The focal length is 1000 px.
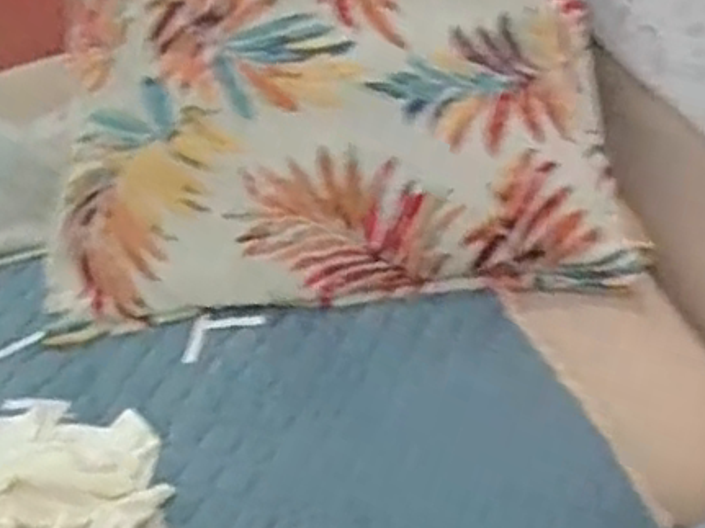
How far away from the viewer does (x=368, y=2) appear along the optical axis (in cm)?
132.0

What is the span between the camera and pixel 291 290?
1260mm

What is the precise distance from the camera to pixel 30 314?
1.358m

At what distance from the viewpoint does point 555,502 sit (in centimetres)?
105.1

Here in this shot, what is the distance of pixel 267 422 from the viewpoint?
1146mm

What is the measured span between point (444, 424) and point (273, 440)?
0.192 metres

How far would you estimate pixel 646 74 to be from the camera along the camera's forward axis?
4.232ft

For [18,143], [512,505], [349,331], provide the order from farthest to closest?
[18,143] > [349,331] > [512,505]

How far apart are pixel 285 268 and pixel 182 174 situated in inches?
6.86

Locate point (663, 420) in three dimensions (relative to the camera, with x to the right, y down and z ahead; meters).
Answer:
(0.334, 0.169, 1.070)

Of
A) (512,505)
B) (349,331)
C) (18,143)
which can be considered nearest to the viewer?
(512,505)

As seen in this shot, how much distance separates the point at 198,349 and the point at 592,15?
700 millimetres

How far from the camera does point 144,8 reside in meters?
1.302

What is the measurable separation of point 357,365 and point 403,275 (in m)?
0.128

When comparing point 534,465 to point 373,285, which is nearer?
point 534,465

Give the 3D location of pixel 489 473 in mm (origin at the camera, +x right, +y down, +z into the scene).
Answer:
(148, 225, 1080)

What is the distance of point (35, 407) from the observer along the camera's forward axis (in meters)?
1.187

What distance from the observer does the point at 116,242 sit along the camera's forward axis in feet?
4.162

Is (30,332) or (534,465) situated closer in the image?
(534,465)

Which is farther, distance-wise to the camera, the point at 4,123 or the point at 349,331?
the point at 4,123

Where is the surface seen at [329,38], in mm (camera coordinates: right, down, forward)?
(-29, -285, 1257)

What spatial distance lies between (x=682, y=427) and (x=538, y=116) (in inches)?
15.50

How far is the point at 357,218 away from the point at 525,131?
9.06 inches
